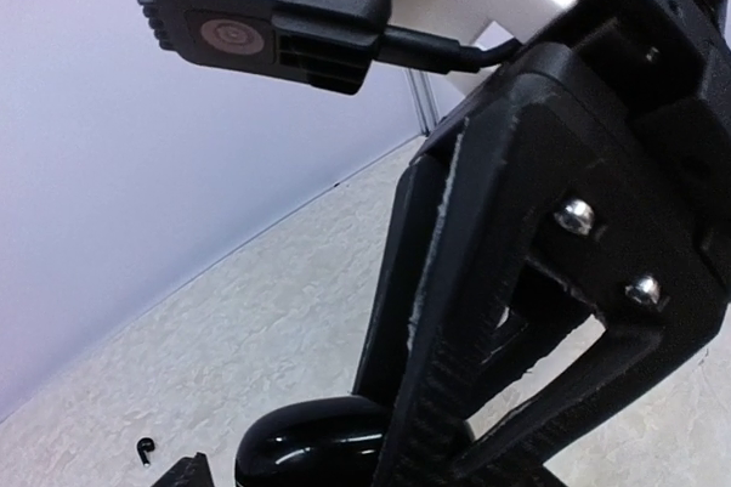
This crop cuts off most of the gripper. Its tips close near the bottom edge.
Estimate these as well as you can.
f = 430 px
The left-right offset of the black earbud at (146,445) with respect to the end effector is 21 centimetres left.
Moving straight along its axis, the tool tip reaches the level of the black earbud at (146,445) after 20 centimetres.
